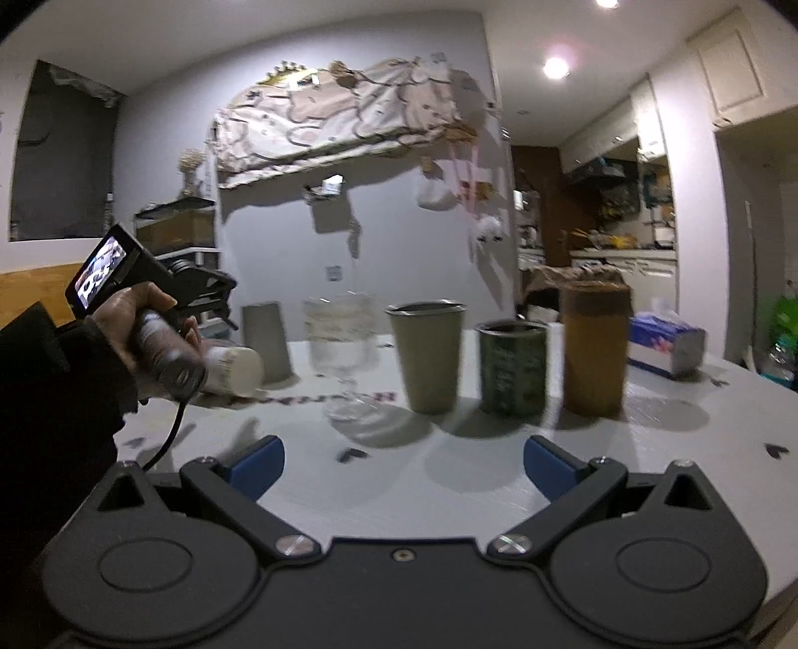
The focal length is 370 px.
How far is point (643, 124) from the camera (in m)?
1.553
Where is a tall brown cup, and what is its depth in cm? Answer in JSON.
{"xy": [594, 347], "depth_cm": 30.0}
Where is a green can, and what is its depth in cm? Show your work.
Location: (511, 367)
Edge pixels: (479, 370), (547, 367)
Span in the image = √((547 - 479)² + (370 - 367)²) = 68 px
True span ≈ 6.5 cm
Depth = focal length × true span / span in the image = 370 × 6.5 / 68 = 35.4 cm
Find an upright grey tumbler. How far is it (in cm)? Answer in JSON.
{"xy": [429, 357], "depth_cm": 35.0}
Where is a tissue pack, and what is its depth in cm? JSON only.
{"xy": [666, 345], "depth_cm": 36.2}
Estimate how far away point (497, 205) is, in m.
1.225
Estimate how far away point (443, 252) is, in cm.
128.0
